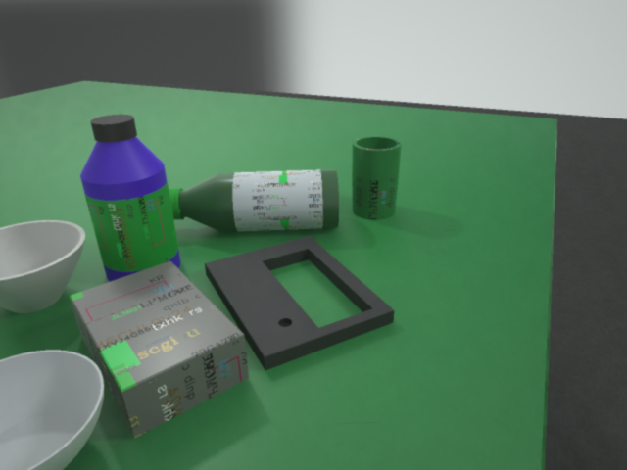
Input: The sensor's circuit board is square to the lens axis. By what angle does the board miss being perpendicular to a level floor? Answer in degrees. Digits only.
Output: 28
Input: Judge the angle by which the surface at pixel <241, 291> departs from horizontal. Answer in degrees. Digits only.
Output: 0
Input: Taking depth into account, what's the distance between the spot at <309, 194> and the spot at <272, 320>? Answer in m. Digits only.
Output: 0.147
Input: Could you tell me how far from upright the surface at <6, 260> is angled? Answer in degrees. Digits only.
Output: 32
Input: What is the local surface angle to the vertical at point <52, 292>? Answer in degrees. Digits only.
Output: 34
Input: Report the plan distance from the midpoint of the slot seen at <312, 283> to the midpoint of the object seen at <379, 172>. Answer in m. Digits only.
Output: 0.165
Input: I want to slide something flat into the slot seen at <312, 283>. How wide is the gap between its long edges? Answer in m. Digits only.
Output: 0.043
